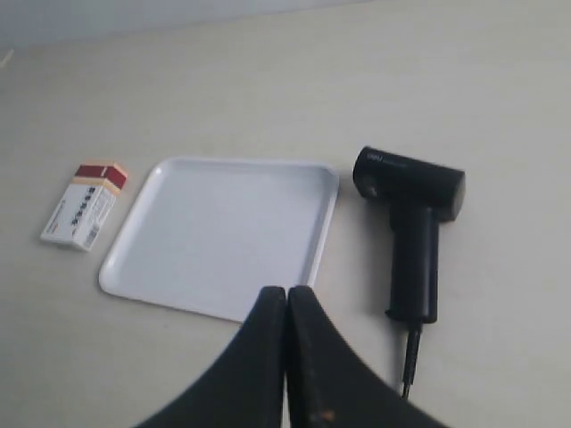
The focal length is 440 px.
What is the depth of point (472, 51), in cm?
53.8
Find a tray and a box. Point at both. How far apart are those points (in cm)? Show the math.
Tray: pixel (224, 232), depth ≈ 50.1 cm
Box: pixel (83, 205), depth ≈ 55.1 cm
Difference in the image plane ≈ 18.4 cm
Depth difference = 55.1 - 50.1 = 5.0 cm
Distance = sqrt(difference in the image plane^2 + depth difference^2) = sqrt(18.4^2 + 5.0^2) = 19.1 cm
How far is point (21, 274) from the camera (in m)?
0.567
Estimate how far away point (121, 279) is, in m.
0.511
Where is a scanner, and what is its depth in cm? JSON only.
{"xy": [415, 232], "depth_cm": 38.2}
